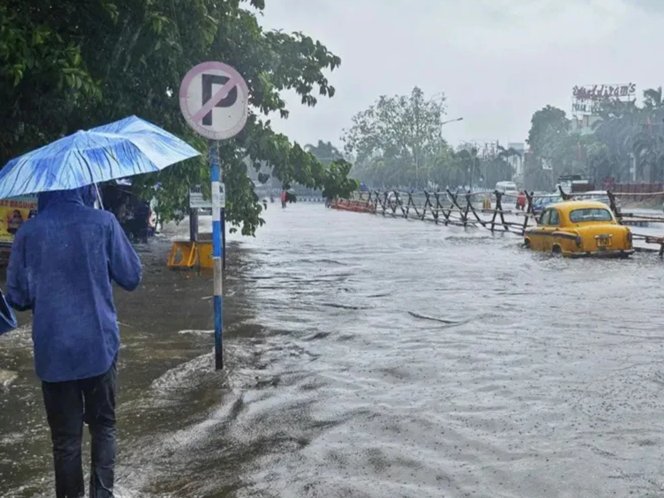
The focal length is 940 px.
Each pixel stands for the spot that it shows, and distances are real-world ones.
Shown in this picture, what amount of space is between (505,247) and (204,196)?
508 inches

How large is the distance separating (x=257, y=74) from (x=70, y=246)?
12.7 metres

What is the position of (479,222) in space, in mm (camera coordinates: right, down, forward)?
(6249, -1111, 39484)

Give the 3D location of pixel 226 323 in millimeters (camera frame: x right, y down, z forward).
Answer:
(-1321, 943, 11950)

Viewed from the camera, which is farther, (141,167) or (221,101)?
(221,101)

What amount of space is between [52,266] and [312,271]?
15.2 meters

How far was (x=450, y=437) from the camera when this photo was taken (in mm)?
6256

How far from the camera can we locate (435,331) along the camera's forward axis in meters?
10.9

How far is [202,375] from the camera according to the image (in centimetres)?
850

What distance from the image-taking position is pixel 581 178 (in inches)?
2237

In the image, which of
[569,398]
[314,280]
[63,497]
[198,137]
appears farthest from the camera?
[314,280]

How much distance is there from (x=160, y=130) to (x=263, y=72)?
12.1 metres

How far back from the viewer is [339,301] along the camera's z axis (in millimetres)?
14116

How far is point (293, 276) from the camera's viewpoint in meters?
18.5

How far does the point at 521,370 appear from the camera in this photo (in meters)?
8.49

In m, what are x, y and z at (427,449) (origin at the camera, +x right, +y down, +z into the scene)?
(0.62, 1.28, 6.02)

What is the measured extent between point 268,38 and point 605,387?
12.6 metres

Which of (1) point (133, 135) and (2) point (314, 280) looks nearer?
(1) point (133, 135)

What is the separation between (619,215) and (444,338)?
15.9 m

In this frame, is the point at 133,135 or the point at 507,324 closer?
the point at 133,135

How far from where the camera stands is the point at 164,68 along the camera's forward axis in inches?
508

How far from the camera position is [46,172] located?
183 inches

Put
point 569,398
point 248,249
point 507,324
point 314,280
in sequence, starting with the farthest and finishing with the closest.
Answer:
point 248,249, point 314,280, point 507,324, point 569,398
